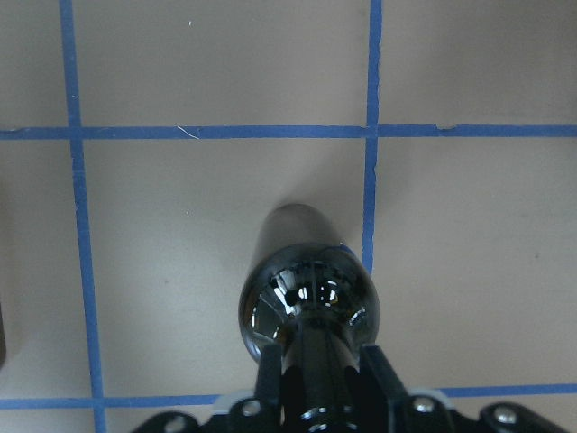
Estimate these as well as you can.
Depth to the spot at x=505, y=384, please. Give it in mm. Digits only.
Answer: 391
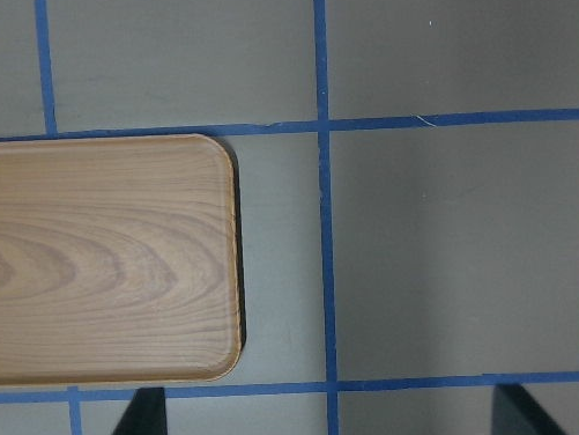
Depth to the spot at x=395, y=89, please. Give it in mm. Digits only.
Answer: 473
